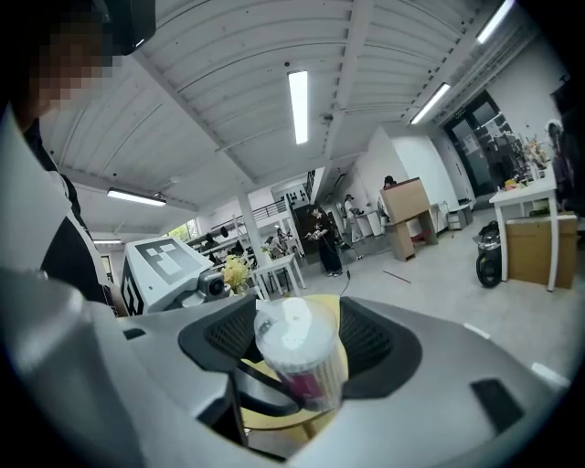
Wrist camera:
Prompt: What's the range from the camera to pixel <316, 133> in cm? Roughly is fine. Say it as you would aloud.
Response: two hundred forty-four centimetres

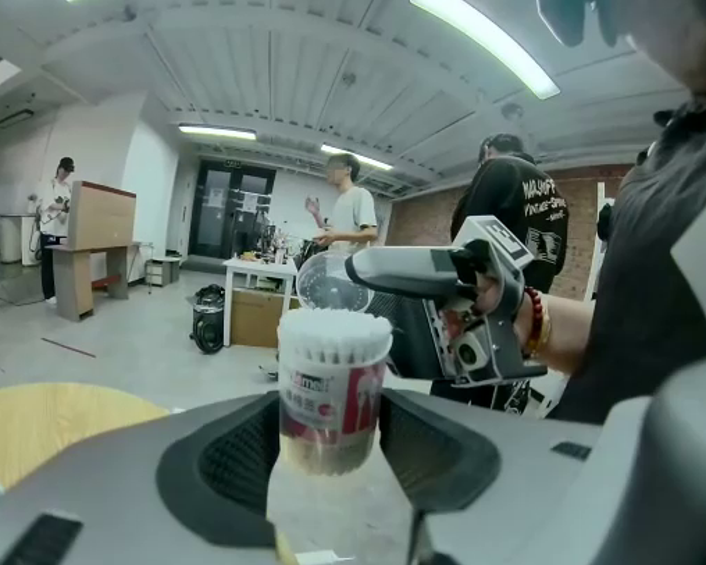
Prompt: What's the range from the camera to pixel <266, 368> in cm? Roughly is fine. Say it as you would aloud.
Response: one hundred forty-seven centimetres

